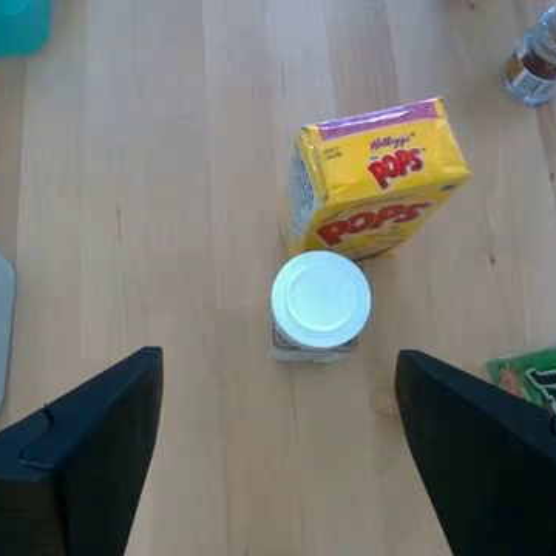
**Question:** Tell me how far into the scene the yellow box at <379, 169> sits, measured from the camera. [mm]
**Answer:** Approximately 218 mm.

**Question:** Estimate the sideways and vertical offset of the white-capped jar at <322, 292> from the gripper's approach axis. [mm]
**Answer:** Right 30 mm, then down 25 mm.

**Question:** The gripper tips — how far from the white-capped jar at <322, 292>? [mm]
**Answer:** Approximately 120 mm.

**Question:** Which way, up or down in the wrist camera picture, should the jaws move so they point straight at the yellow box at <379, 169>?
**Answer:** Up.

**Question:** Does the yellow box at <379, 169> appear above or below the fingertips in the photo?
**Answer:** Above.

